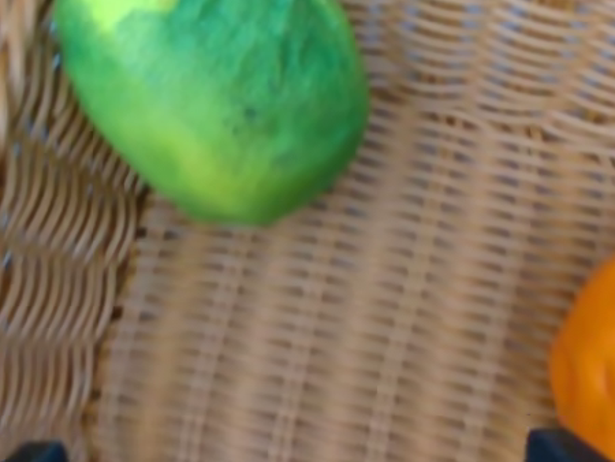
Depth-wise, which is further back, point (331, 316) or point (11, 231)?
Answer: My answer is point (331, 316).
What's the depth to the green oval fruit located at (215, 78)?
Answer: It's 167 mm away.
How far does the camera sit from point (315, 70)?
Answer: It's roughly 176 mm from the lens.
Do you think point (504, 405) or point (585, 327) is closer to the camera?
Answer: Point (585, 327) is closest.
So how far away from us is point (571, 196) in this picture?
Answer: It's roughly 233 mm from the lens.
